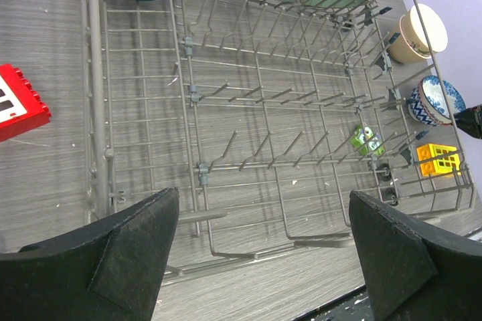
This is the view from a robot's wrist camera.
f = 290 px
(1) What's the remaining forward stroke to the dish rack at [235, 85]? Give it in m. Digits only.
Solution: 0.315
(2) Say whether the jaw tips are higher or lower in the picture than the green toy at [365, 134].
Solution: lower
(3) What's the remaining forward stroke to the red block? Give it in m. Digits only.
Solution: 0.151
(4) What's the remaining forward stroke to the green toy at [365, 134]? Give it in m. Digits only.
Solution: 0.309
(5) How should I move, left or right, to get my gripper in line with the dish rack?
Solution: left
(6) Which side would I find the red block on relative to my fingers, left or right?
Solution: left
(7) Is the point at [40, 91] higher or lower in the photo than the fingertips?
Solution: higher
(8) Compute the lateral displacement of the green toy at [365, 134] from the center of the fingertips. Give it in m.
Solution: right: 0.187
